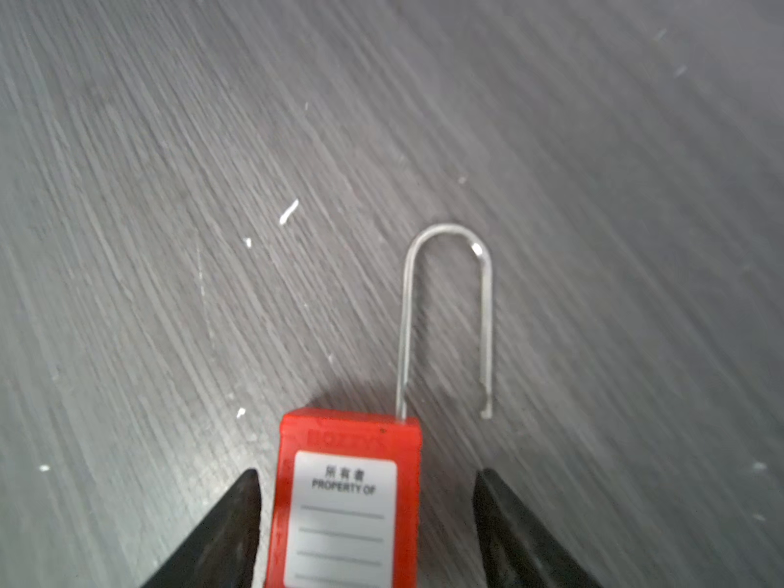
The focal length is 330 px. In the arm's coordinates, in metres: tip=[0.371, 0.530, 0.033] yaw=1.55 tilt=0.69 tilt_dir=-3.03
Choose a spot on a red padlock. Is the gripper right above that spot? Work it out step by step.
Red padlock: at (344, 529)
Spot straight below the gripper: (366, 485)
Offset right in the image ≈ -0.006 m
Offset up in the image ≈ -0.009 m
Image right, in the arm's axes = (cos(yaw), sin(yaw)) = (cos(1.55), sin(1.55)) = (0.021, 1.000)
Image up, in the arm's axes = (-sin(yaw), cos(yaw)) = (-1.000, 0.021)
Move = offset right × image right + offset up × image up = -0.006 × (0.021, 1.000) + (-0.009) × (-1.000, 0.021) = (0.009, -0.006) m
Goal = tip + move = (0.371, 0.530) + (0.009, -0.006) = (0.380, 0.524) m
Distance to move = √(0.009² + (-0.006)²) = 0.011 m
Lined up (within 0.02 m)? 0.011 < 0.02, so yes
